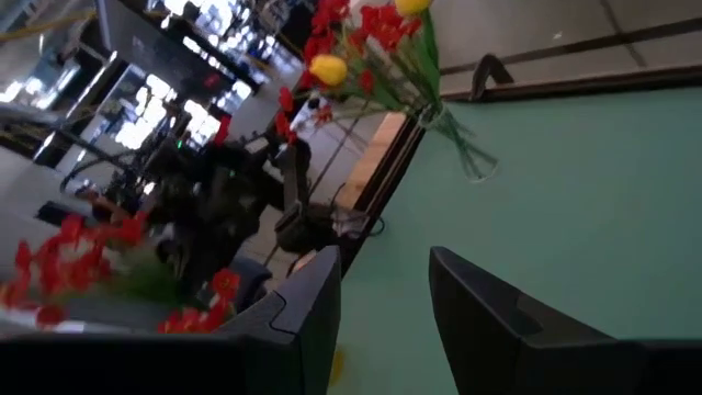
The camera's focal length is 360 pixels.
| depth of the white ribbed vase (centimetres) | not in view |
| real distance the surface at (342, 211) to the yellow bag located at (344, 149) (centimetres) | not in frame |
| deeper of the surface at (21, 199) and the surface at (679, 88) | surface at (21, 199) |
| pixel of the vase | (466, 155) |
